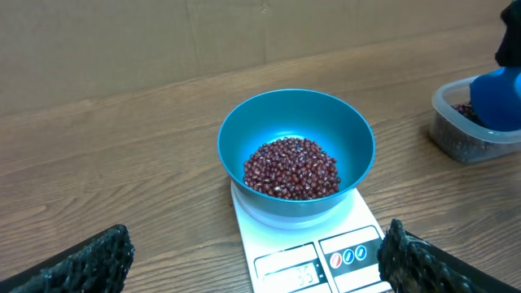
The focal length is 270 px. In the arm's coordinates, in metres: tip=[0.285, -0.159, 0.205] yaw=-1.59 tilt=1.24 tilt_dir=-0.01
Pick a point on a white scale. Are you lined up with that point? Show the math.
White scale: at (310, 252)
Where the gripper would land, going straight down: below the picture
Offset right in the picture ≈ 0.050 m
Offset up in the picture ≈ 0.077 m
Picture right, in the arm's axes = (cos(yaw), sin(yaw)) = (cos(-1.59), sin(-1.59)) = (-0.019, -1.000)
Picture up, in the arm's axes = (-sin(yaw), cos(yaw)) = (1.000, -0.019)
Move = offset right * picture right + offset up * picture up = 0.050 * (-0.019, -1.000) + 0.077 * (1.000, -0.019) = (0.076, -0.051) m
Target = tip + move = (0.285, -0.159) + (0.076, -0.051) = (0.361, -0.210) m
Distance to move = sqrt(0.076^2 + (-0.051)^2) = 0.092 m
Lined up (within 0.02 m)? 0.092 >= 0.02, so no
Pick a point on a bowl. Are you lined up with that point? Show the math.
Bowl: at (291, 112)
Where the gripper would land, going straight down: below the picture
Offset right in the picture ≈ 0.038 m
Offset up in the picture ≈ 0.245 m
Picture right, in the arm's axes = (cos(yaw), sin(yaw)) = (cos(-1.59), sin(-1.59)) = (-0.019, -1.000)
Picture up, in the arm's axes = (-sin(yaw), cos(yaw)) = (1.000, -0.019)
Move = offset right * picture right + offset up * picture up = 0.038 * (-0.019, -1.000) + 0.245 * (1.000, -0.019) = (0.244, -0.043) m
Target = tip + move = (0.285, -0.159) + (0.244, -0.043) = (0.529, -0.202) m
Distance to move = sqrt(0.244^2 + (-0.043)^2) = 0.248 m
Lined up (within 0.02 m)? 0.248 >= 0.02, so no
